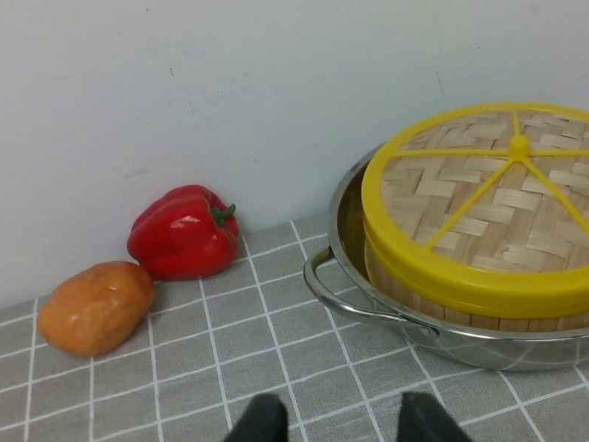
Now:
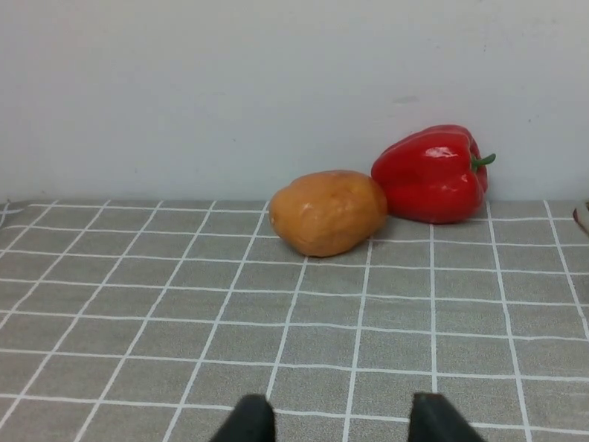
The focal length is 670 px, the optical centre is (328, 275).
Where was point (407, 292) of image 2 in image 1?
[194, 364]
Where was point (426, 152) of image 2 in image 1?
[172, 224]
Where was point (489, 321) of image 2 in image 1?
[269, 372]
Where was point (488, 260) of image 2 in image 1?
[256, 304]
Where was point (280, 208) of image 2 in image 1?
[49, 327]
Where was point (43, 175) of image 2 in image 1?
out of view
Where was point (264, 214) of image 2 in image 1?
[36, 319]
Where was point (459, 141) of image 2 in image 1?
[199, 206]
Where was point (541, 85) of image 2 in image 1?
[253, 131]
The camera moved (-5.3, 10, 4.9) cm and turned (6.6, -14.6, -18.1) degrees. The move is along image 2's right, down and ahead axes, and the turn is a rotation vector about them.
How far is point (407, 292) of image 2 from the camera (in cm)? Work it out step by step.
In image 1: (194, 364)
Lens distortion: small
Corrected for the turn = (194, 364) rotated by (-6.6, 14.6, 18.1) degrees = (330, 421)
Parallax in y = 421 - 292 = 129 px
Pixels from centre = 421 - 275 = 146 px
Depth = (focal length × move down - pixels from centre × move ahead) / parallax = (670 × 10 - 146 × 4.9) / 129 = (6700 - 715.4) / 129 = 5984.6 / 129 = 46.4 cm
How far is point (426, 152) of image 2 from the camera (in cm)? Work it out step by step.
In image 1: (172, 224)
Lens distortion: small
Corrected for the turn = (172, 224) rotated by (-6.6, 14.6, 18.1) degrees = (354, 283)
Parallax in y = 283 - 152 = 131 px
Pixels from centre = 283 - 275 = 8 px
Depth = (focal length × move down - pixels from centre × move ahead) / parallax = (670 × 10 - 8 × 4.9) / 131 = (6700 - 39.2) / 131 = 6660.8 / 131 = 50.8 cm
